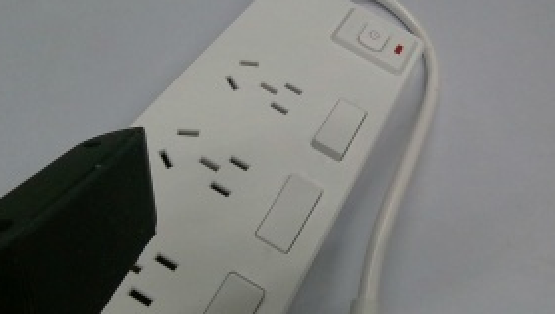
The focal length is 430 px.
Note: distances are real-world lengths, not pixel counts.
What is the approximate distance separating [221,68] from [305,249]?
8.6 centimetres

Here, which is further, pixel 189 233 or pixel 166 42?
pixel 166 42

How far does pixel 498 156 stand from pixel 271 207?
0.130m

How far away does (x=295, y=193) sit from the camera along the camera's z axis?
0.540 ft

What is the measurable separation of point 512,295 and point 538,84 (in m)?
0.134

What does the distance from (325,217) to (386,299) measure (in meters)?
0.046

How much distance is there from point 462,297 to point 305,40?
5.31 inches

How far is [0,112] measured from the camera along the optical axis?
194mm

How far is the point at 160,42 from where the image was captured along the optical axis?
22.2 cm

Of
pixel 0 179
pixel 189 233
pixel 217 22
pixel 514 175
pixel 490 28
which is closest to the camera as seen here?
pixel 189 233

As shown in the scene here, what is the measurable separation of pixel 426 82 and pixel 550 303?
4.78 inches

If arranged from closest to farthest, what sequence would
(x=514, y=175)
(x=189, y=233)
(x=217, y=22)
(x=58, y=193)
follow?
(x=58, y=193) < (x=189, y=233) < (x=514, y=175) < (x=217, y=22)

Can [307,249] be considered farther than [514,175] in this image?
No

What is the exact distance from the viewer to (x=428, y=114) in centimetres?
20.6

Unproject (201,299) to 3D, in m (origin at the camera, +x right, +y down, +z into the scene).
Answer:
(-0.024, 0.046, 0.145)

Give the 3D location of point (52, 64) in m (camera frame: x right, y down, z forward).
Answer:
(-0.101, -0.042, 0.208)

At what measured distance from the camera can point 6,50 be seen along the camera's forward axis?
8.21 inches

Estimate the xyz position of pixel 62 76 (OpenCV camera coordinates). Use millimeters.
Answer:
(-95, -36, 206)

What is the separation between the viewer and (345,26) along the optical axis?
0.208 m

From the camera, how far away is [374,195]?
7.69 inches

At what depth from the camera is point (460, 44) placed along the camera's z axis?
0.815 ft

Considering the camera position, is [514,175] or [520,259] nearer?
[520,259]

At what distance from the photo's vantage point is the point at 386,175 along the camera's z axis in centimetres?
20.1
